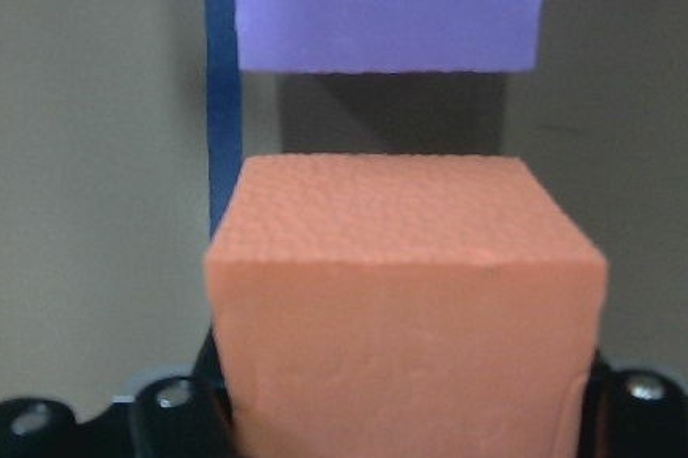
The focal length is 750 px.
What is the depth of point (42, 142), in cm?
21.5
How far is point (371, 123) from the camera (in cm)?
21.1
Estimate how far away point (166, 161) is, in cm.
21.5
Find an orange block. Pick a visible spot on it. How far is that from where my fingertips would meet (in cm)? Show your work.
Where the fingertips would meet: at (389, 318), depth ≈ 15.9 cm
Orange block: at (406, 302), depth ≈ 10.8 cm
Ahead = object depth - fingertip depth = 10.8 - 15.9 = -5.1 cm
Right of the fingertips ≈ -0.1 cm
Down from the fingertips ≈ -1.5 cm
Total distance = √(ahead² + right² + down²) = √((-5.1)² + (-0.1)² + (-1.5)²) = 5.3 cm
